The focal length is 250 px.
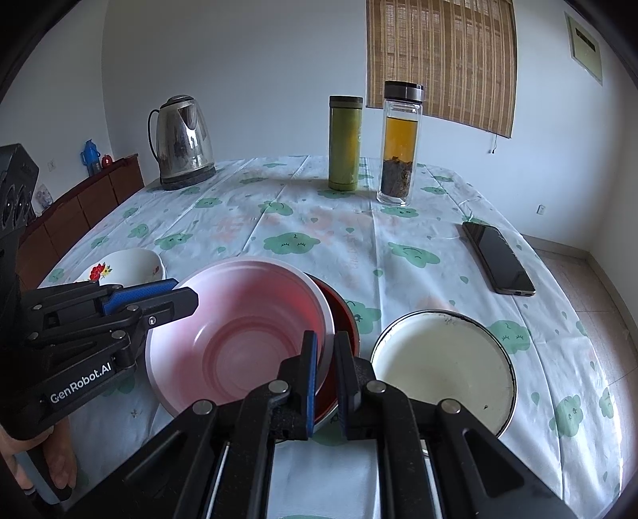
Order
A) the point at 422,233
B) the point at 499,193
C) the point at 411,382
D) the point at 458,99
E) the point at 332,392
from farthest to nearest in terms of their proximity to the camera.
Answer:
the point at 499,193 > the point at 458,99 > the point at 422,233 > the point at 411,382 > the point at 332,392

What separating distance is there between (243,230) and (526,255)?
455mm

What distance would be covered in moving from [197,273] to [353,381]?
0.127m

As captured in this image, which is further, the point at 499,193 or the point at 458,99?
the point at 499,193

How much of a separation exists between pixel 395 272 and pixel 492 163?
1915 mm

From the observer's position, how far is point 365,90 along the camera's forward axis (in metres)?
1.294

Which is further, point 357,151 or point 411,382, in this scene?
point 357,151

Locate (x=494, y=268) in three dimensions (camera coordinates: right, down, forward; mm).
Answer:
(228, -9, 265)

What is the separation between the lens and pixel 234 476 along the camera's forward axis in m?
0.040

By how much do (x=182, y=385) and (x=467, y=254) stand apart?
1.157 ft

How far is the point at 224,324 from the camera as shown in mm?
171

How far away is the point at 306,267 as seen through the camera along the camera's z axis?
0.909 feet

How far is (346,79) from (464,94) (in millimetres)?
859

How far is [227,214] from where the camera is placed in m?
0.379

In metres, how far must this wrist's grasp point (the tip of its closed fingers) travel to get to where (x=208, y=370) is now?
0.089

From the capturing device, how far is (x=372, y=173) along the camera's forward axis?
54.0cm

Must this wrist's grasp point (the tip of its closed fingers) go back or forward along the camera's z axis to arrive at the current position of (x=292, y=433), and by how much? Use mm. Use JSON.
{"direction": "back", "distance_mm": 64}

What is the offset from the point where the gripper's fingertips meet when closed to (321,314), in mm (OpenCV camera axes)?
(-1, -14, 6)

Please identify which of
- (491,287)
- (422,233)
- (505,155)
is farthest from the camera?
(505,155)

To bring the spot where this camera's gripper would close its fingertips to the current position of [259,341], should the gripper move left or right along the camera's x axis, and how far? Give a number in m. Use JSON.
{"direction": "left", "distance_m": 0.047}

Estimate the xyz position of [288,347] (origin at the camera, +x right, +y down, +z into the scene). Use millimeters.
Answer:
(-24, 50, 166)

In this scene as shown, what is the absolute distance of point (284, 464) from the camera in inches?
4.89

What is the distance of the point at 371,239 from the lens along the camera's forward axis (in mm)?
316

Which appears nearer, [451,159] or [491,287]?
[491,287]

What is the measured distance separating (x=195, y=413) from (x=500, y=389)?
0.174 meters

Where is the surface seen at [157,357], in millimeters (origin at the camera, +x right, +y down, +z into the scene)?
(-99, 50, 118)

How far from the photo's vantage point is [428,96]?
4.141 feet
